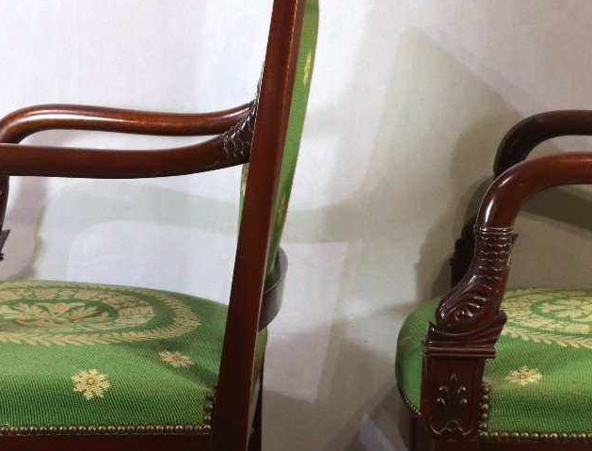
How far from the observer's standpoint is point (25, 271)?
7.47 feet

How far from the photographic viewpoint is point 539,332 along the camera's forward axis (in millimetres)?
1718

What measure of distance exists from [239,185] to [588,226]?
65cm

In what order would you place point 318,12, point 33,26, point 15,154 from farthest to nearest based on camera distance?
point 33,26 → point 318,12 → point 15,154

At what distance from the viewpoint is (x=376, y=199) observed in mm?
2222

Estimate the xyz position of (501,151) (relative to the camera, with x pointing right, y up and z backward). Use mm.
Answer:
(351, 127, -2057)

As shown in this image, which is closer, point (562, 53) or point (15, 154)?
point (15, 154)

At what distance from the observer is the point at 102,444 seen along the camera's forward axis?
162cm

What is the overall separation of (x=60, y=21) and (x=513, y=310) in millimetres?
950

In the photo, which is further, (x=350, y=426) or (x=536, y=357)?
(x=350, y=426)

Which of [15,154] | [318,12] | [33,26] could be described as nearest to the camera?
[15,154]

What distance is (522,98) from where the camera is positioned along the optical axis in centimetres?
217

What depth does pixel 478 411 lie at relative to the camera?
160cm

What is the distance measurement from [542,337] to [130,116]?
2.57 ft

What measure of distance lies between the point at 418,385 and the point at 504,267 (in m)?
0.23

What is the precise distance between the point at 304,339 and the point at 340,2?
62cm

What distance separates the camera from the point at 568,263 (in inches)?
88.3

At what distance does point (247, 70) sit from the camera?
2.17 m

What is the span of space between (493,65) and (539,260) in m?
0.37

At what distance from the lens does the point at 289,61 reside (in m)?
1.56

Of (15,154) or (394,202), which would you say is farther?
(394,202)

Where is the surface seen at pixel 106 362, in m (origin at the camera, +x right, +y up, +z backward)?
(-0.25, -0.18, -1.62)

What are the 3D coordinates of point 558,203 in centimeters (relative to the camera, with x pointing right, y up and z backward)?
(49, 4, -223)
